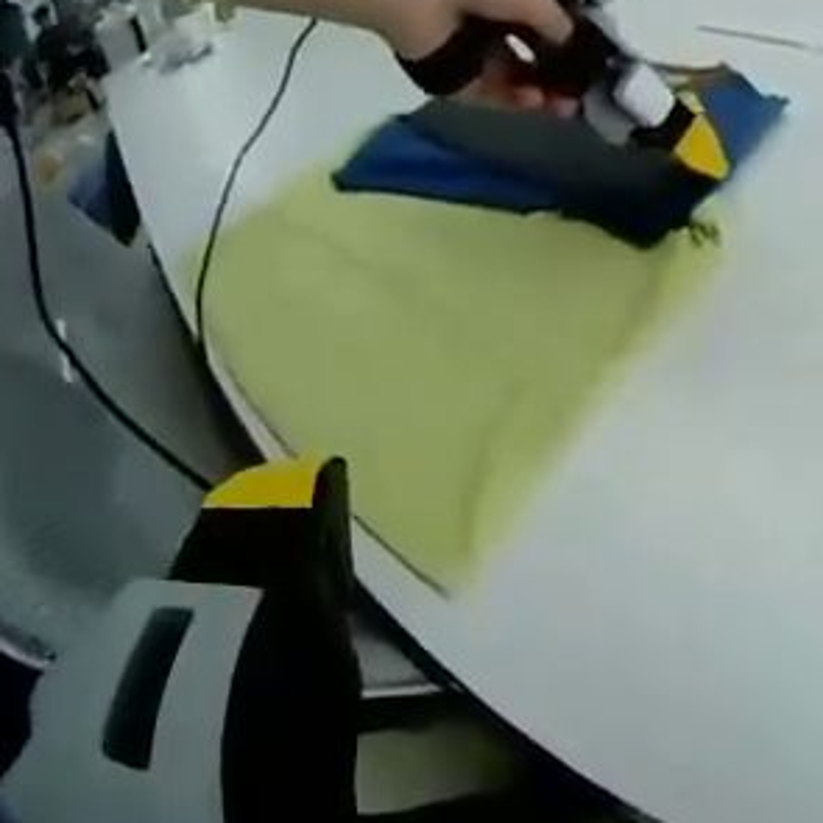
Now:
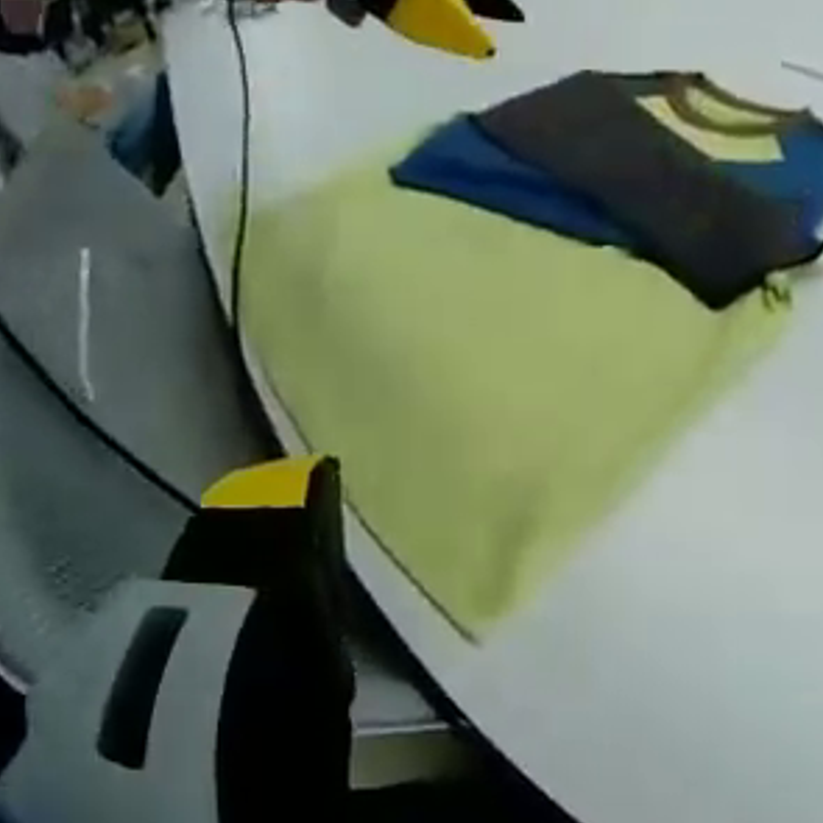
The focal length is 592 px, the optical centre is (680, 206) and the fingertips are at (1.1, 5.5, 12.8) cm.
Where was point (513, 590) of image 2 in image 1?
[474, 539]
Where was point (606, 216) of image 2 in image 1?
[535, 186]
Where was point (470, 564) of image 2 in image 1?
[436, 523]
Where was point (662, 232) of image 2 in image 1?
[589, 194]
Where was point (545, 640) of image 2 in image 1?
[516, 591]
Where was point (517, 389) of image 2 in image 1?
[465, 354]
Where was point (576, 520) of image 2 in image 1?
[531, 468]
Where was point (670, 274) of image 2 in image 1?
[599, 227]
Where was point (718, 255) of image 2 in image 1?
[645, 207]
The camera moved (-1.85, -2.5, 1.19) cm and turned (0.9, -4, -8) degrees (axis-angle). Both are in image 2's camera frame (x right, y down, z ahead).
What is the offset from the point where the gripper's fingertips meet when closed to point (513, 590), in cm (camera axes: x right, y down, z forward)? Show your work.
In image 1: (474, 539)
Lens distortion: too large to triangulate
Depth ≈ 18.9 cm
Right of the camera ≈ -6.5 cm
Down from the camera ≈ 15.0 cm
Offset = (right, down, depth) - fingertips = (-6.5, 15.0, 18.9) - (1.1, 5.5, 12.8) = (-7.6, 9.5, 6.1) cm
Would closing now pinch that exact spot? no
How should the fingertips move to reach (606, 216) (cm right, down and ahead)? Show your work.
In image 1: (535, 186)
Lens distortion: small
With the camera's turn undone = (535, 186) rotated by (-0.9, 4, 8) degrees = (582, 179)
Shift in y = 179 - 216 = -37 px
Pixels from centre = 179 - 206 = -27 px
Depth = (focal length × move down - pixels from centre × move ahead) / shift = (592 × (-2.5) - (-27) × 1.19) / (-37) = (-1480 - (-32.13)) / (-37) = -1447.87 / (-37) = 39.1 cm
Right of the camera = (x - centre x) × depth / focal length = (606 - 680) × 39.1 / 592 = -4.9 cm
Down from the camera = (y - centre y) × depth / focal length = (216 - 206) × 39.1 / 592 = 0.7 cm
Offset = (right, down, depth) - fingertips = (-4.9, 0.7, 39.1) - (1.1, 5.5, 12.8) = (-6.0, -4.8, 26.3) cm
Would closing now pinch that exact spot? no
